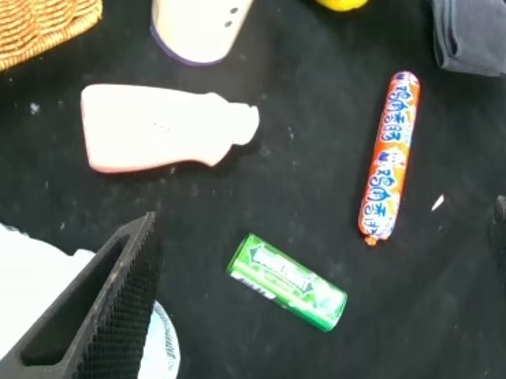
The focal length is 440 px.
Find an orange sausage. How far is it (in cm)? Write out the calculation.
Location: (389, 155)
Edge pixels: (372, 154), (408, 162)
Size in pixels = sqrt((408 - 372)**2 + (162 - 154)**2) = 37 px
Actual size ~ 2.9 cm
Distance from the camera = focal length * actual size / size in pixels = 440 * 2.9 / 37 = 34.5 cm
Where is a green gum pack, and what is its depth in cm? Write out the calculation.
Location: (287, 281)
Edge pixels: (236, 252), (341, 314)
Size in pixels = sqrt((341 - 236)**2 + (314 - 252)**2) = 122 px
Actual size ~ 8.2 cm
Distance from the camera = focal length * actual size / size in pixels = 440 * 8.2 / 122 = 29.6 cm
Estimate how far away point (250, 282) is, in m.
0.287
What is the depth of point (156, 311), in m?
0.205
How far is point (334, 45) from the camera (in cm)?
39.5
